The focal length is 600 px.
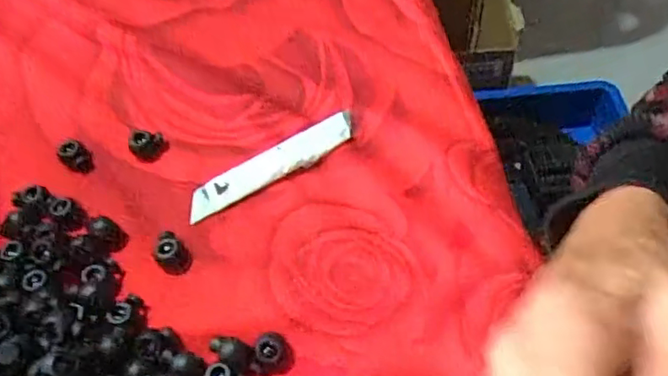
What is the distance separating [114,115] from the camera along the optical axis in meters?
0.364

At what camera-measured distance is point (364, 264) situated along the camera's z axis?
0.300 m

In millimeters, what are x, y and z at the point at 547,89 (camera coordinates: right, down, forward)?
(255, -117, 717)

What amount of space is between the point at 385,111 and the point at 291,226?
0.092 meters

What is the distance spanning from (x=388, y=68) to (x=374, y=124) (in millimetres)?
50

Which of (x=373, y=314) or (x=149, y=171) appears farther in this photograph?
(x=149, y=171)

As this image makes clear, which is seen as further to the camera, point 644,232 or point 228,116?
point 228,116

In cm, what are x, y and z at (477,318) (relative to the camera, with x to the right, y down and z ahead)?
(6.8, 6.2, 28.3)

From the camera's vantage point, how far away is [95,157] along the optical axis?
34.6 cm

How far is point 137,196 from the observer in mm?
334

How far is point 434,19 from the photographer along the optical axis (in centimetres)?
39.0

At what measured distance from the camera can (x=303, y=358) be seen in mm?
282

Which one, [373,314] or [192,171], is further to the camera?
[192,171]

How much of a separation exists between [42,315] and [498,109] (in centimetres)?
55.7

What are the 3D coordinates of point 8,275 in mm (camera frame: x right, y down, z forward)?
(-158, 43, 293)

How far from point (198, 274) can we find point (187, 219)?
34 mm

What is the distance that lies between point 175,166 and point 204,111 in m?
0.040

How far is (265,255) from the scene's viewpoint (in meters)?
0.309

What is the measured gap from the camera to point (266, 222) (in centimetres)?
31.7

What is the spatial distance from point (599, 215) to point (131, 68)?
11.33 inches

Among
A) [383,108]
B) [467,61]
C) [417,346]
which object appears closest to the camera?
[417,346]

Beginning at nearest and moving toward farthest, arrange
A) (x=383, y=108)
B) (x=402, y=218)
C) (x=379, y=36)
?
(x=402, y=218) < (x=383, y=108) < (x=379, y=36)

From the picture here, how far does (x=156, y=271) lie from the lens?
30.6 centimetres
